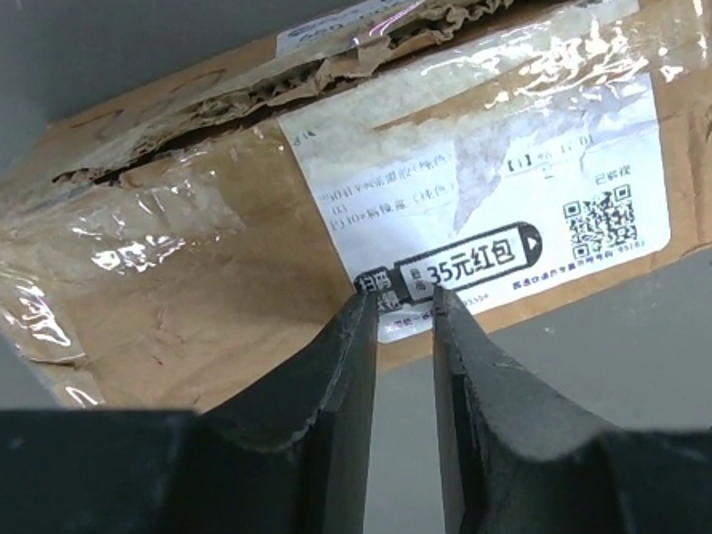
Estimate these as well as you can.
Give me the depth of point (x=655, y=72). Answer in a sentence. Along the camera's viewing axis, point (x=655, y=72) is 12 cm out.
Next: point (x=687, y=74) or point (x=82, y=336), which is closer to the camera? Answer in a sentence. In the depth comparison of point (x=687, y=74) and point (x=82, y=336), the closer one is point (x=687, y=74).
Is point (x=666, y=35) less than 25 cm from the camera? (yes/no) yes
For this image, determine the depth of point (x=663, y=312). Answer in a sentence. The camera is separated from point (x=663, y=312) by 25 cm.
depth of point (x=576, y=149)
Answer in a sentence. Point (x=576, y=149) has a depth from the camera of 13 cm.
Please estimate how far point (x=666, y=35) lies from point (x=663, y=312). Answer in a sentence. A string stretched from point (x=666, y=35) to point (x=663, y=312) would measure 16 cm.
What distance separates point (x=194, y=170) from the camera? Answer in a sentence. The range from the camera to point (x=194, y=170) is 13 cm.
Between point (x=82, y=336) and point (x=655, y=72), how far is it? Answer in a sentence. Measured in 3D, the distance from point (x=655, y=72) to point (x=82, y=336) is 14 cm.
